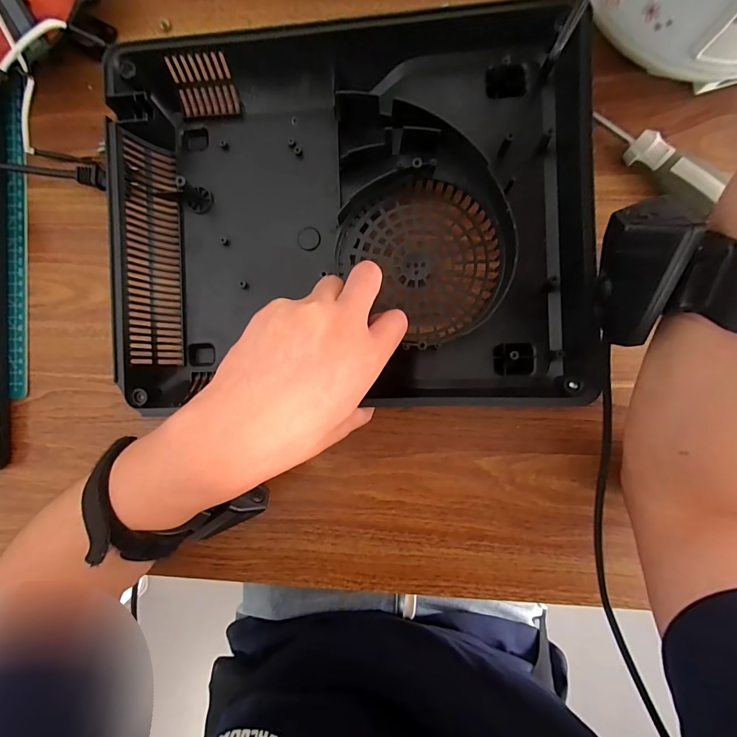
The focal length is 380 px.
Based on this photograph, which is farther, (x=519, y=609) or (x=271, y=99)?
(x=519, y=609)

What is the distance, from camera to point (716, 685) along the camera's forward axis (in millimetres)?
178

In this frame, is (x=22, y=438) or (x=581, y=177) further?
(x=22, y=438)

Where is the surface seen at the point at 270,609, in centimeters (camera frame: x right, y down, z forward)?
(-10.8, 26.5, 40.3)

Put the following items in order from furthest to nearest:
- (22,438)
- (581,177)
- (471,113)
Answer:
1. (22,438)
2. (471,113)
3. (581,177)

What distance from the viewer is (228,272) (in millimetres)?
315

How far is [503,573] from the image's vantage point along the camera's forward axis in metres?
0.309

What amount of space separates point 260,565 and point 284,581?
0.025 meters

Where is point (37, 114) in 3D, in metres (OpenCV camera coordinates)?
(-0.284, -0.217, 0.322)

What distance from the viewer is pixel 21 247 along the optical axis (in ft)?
1.100

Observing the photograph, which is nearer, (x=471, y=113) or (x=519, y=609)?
(x=471, y=113)

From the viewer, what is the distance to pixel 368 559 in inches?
12.34

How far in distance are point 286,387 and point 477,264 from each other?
0.631 feet

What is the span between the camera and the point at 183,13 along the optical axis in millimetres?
338

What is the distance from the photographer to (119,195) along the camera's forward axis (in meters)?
0.281

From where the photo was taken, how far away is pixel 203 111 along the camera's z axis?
31.6cm

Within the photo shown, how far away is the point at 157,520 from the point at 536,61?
40.0cm

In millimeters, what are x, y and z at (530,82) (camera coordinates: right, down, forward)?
(120, -212, 300)

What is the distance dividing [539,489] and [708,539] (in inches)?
4.28

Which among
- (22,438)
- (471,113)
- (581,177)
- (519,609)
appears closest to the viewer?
(581,177)

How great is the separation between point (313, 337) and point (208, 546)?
23.6 centimetres

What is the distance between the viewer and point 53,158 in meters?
0.339

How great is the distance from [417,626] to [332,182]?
37.0 centimetres
